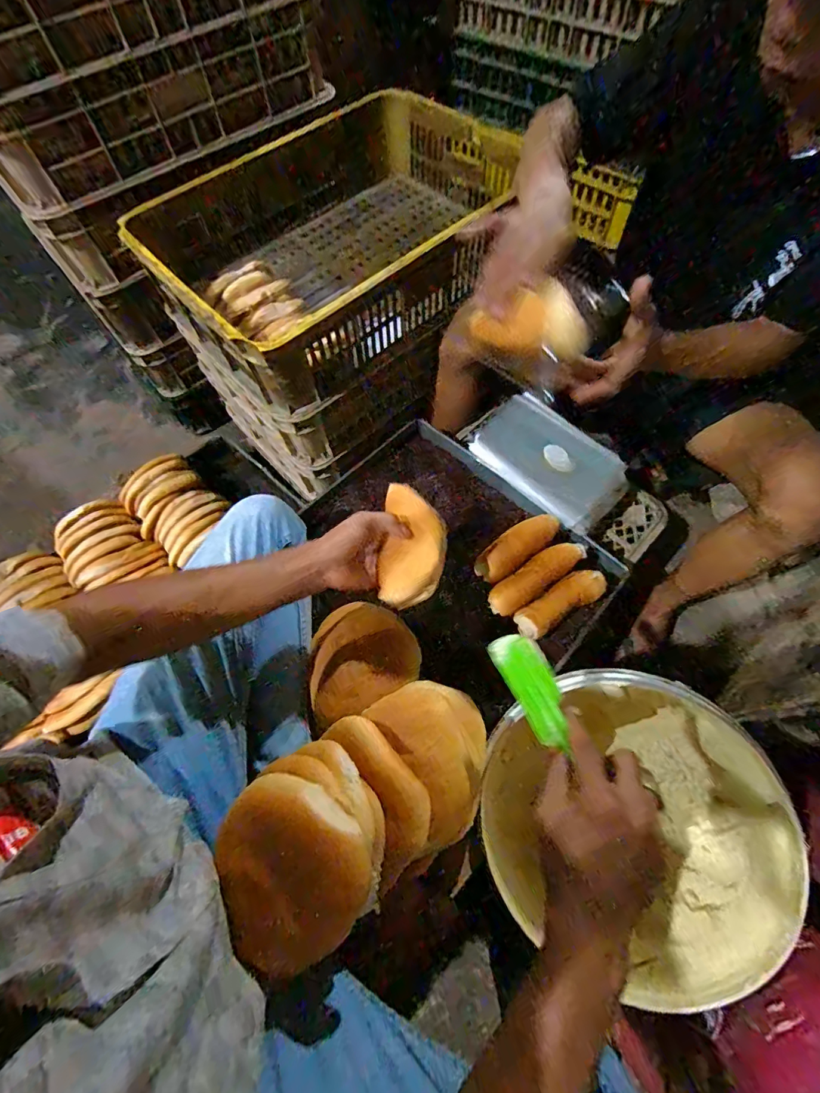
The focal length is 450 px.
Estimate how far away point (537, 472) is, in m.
0.711
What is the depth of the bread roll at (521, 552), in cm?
68.4
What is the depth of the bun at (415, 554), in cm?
54.6
